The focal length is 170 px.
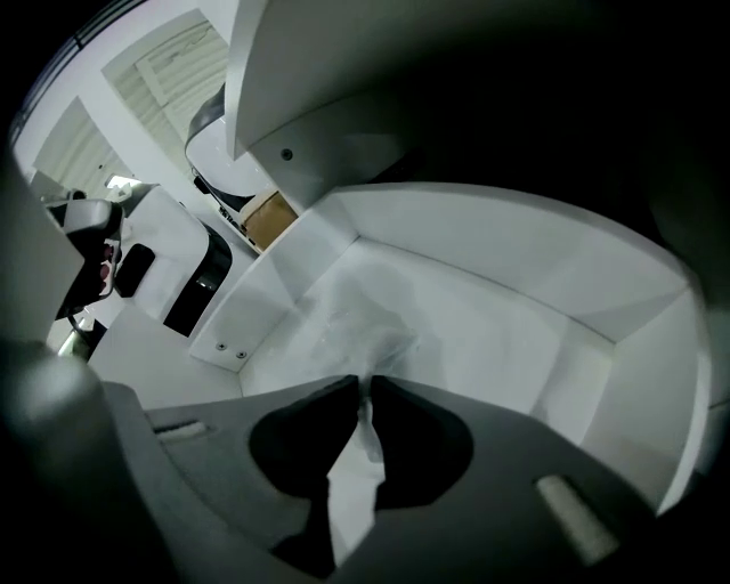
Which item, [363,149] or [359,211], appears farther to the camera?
[363,149]

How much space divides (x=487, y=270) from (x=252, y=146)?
28.8cm

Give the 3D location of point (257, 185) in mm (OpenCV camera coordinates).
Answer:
(-362, -354, 463)

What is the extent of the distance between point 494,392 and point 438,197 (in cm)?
14.7

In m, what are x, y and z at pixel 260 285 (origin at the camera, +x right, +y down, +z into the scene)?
(-0.141, -0.007, 0.209)

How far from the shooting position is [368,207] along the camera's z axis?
180 mm

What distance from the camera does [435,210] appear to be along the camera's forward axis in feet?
0.397

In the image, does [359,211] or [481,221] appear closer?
[481,221]

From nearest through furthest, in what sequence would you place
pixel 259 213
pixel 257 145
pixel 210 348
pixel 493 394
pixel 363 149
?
pixel 493 394 < pixel 257 145 < pixel 210 348 < pixel 363 149 < pixel 259 213

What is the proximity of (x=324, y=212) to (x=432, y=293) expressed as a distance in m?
0.176

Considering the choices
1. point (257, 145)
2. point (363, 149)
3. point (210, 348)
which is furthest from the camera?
point (363, 149)

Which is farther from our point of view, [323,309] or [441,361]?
[323,309]

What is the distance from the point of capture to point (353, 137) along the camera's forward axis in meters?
0.217

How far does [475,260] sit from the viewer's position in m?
0.133

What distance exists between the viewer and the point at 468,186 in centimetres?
9.5

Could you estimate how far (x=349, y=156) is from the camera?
0.750 ft

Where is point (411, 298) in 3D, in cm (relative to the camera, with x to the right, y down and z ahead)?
(4.7, 0.7, 17.3)

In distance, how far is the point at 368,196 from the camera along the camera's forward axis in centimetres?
16.4

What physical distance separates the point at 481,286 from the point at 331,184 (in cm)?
24.2

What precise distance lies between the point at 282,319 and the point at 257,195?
32.4 cm

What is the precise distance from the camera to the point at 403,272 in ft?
0.642

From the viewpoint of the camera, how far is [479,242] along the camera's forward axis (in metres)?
0.114

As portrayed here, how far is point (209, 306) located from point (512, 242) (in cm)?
75.4
